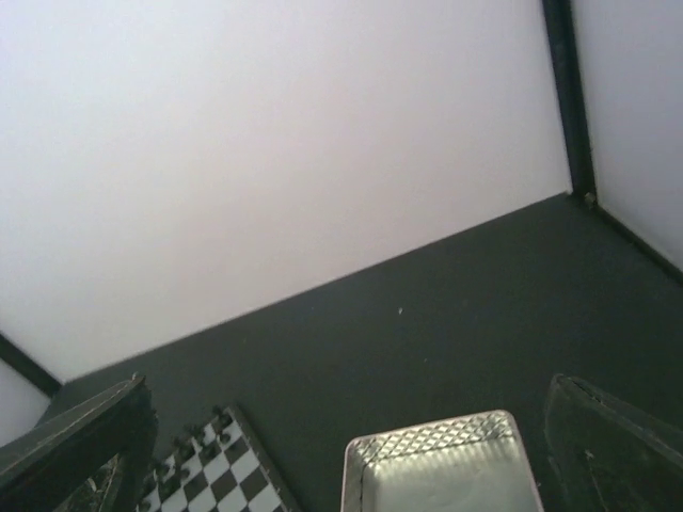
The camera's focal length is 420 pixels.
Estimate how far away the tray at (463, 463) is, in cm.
40.4
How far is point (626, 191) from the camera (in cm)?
59.1
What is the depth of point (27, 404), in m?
0.922
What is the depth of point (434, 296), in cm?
63.5
